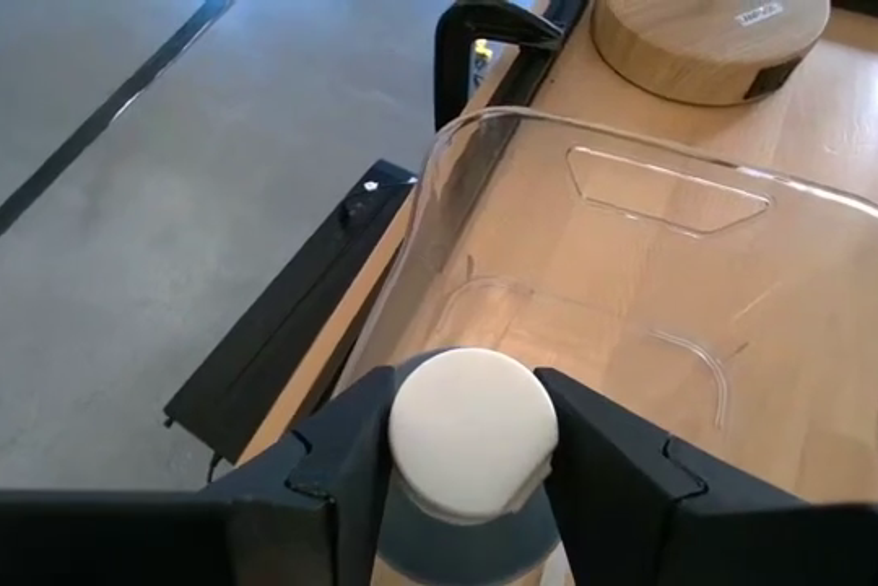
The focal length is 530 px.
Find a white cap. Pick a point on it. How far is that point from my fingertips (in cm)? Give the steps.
Where the fingertips would meet: at (461, 390), depth ≈ 11.0 cm
White cap: at (475, 432), depth ≈ 8.7 cm
Forward = object depth - fingertip depth = 8.7 - 11.0 = -2.3 cm
Right of the fingertips ≈ 0.0 cm
Down from the fingertips ≈ 0.3 cm
Straight-line distance = √(forward² + right² + down²) = √((-2.3)² + 0.0² + 0.3²) = 2.3 cm
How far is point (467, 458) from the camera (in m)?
0.085
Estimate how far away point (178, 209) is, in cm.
136.2
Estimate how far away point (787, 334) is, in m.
0.264
